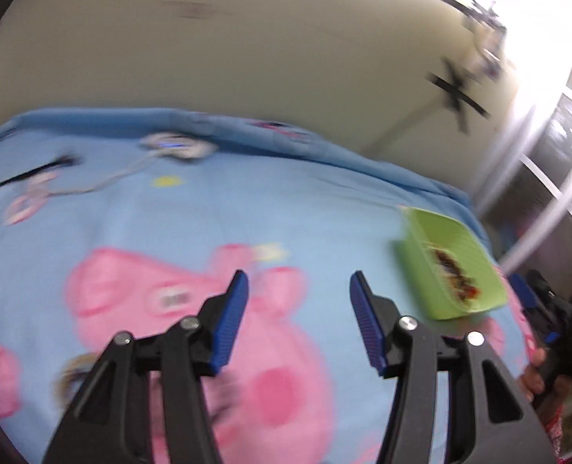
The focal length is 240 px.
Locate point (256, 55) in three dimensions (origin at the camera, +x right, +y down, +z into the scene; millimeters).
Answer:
(-47, -251, 274)

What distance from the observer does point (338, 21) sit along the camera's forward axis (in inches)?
9.49

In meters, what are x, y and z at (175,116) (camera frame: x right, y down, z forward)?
(-0.167, -0.169, 0.301)

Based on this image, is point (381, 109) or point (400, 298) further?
point (381, 109)

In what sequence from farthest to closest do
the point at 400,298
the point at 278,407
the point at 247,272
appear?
1. the point at 400,298
2. the point at 247,272
3. the point at 278,407

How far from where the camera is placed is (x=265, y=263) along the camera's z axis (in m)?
0.231

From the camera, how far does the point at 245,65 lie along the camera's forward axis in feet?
0.932

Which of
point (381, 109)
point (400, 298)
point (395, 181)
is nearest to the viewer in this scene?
point (400, 298)

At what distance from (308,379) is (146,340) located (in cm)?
13.8

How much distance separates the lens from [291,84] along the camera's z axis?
0.318 meters

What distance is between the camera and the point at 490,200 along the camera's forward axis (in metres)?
0.505

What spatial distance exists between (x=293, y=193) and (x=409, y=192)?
26.5 centimetres

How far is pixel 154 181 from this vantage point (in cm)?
25.5

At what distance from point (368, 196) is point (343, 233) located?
0.403ft

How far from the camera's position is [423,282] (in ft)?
0.799

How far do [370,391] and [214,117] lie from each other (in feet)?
1.270

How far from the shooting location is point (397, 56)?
0.287m

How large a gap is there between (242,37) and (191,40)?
0.073 metres

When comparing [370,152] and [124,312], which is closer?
[124,312]

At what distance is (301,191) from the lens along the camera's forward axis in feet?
1.090

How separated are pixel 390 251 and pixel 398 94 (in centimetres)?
28.3

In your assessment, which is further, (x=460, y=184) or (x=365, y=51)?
(x=460, y=184)

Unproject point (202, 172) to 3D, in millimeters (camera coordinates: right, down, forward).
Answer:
(-109, -77, 294)
